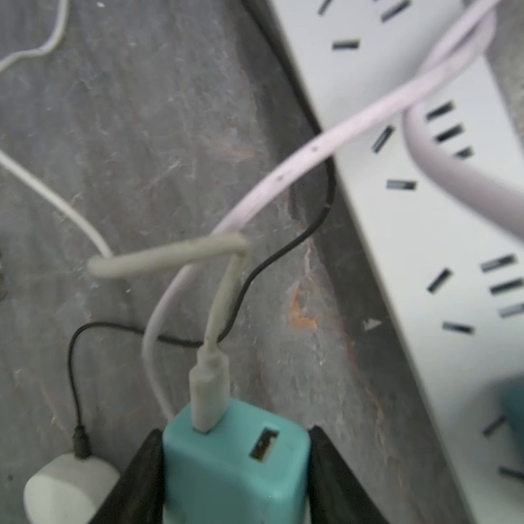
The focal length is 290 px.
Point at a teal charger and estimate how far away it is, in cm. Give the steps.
Pixel: (236, 470)
Edges: (164, 461), (308, 461)
Size in the image = 308 − 164 = 144 px
Real size ≈ 3.7 cm
Distance from the camera = focal length × real size / size in the image = 290 × 3.7 / 144 = 7.5 cm
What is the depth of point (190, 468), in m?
0.074
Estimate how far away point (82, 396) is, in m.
0.183
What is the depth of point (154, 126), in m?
0.145
